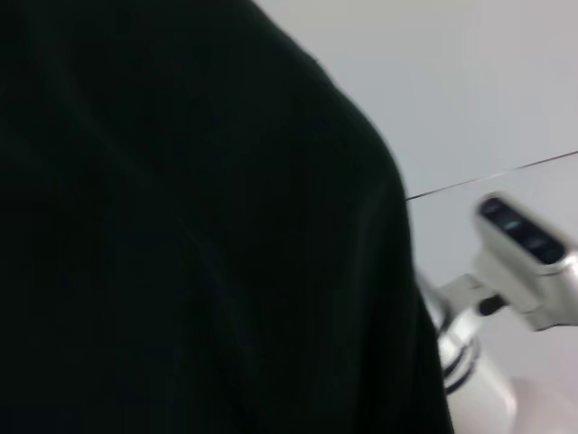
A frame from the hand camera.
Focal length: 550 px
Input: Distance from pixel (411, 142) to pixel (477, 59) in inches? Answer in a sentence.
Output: They're about 5.2 in apart.
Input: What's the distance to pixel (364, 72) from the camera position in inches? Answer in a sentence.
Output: It's 29.2 in away.
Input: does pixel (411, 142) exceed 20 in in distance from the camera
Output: Yes
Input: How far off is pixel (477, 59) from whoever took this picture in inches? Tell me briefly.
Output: Roughly 28.0 in from the viewpoint.
